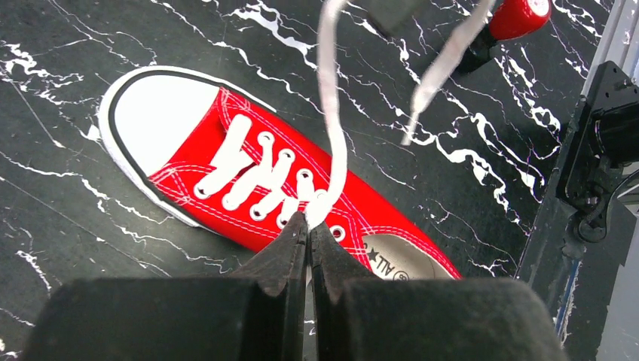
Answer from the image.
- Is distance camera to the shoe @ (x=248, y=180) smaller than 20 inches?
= Yes.
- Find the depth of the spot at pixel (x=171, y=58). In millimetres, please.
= 225
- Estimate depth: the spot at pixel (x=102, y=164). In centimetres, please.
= 20.1
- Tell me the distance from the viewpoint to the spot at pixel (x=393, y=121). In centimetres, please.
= 27.8
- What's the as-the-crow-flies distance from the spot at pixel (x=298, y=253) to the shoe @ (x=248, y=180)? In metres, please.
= 0.090
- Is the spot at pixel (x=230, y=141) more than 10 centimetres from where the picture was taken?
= Yes.
